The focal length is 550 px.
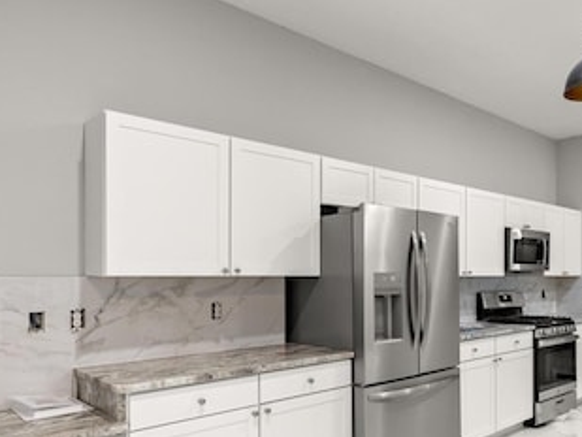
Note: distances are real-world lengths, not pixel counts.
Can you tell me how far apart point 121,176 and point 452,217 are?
2.04 meters

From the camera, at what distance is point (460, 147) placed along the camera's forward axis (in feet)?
16.9

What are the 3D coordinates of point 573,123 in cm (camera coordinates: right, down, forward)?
(311, -106, 568)

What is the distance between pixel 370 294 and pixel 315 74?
1752 mm

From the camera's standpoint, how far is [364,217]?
3.13m

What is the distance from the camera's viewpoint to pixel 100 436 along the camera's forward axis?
2.28m

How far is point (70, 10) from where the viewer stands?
312 cm

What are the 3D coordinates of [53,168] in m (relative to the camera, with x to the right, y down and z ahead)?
(-1.10, -0.22, 2.97)

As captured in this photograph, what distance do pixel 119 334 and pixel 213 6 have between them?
6.60ft

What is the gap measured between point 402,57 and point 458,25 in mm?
640

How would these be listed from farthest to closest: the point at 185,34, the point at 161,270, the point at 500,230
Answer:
1. the point at 500,230
2. the point at 185,34
3. the point at 161,270

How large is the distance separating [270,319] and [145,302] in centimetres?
79

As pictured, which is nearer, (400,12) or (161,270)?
(161,270)

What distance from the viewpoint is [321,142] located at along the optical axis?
4.03m

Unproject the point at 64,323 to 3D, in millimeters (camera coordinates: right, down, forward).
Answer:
(-1068, 527, 2901)

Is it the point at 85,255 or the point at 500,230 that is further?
the point at 500,230

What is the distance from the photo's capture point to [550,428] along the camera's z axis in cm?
437

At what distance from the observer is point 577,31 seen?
3.63 m

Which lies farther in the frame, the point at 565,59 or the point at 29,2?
the point at 565,59

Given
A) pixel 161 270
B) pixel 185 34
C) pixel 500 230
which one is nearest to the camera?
pixel 161 270

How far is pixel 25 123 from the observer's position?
2.93m

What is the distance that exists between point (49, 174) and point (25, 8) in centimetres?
78

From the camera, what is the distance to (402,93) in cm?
466
